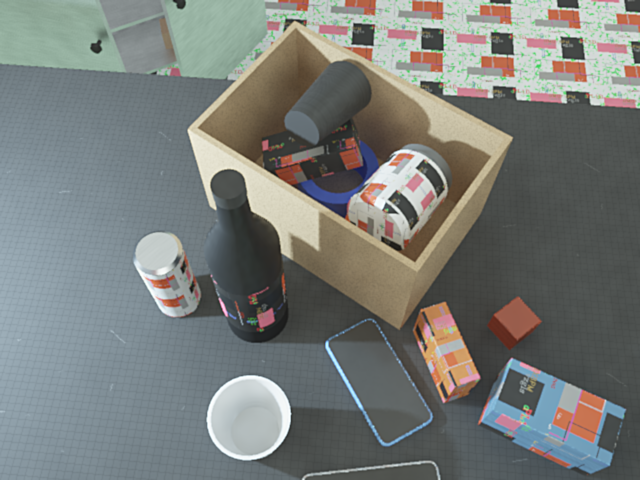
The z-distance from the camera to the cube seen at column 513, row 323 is 78.0 cm.
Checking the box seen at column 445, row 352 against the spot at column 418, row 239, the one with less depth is the box seen at column 445, row 352.
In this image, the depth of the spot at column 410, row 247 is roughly 86.5 cm.
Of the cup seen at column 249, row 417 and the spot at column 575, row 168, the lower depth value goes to the cup seen at column 249, row 417.
